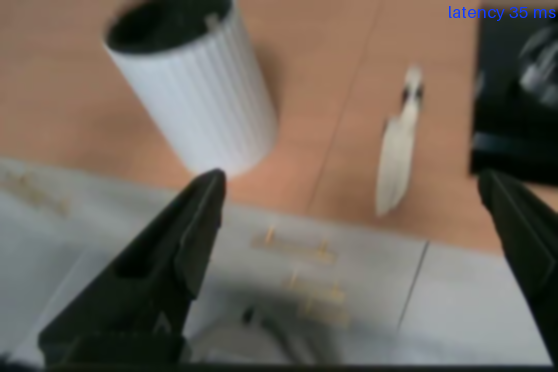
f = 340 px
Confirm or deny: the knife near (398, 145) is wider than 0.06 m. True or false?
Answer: false
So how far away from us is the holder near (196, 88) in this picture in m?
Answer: 0.355 m
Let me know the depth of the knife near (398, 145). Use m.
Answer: 0.426 m
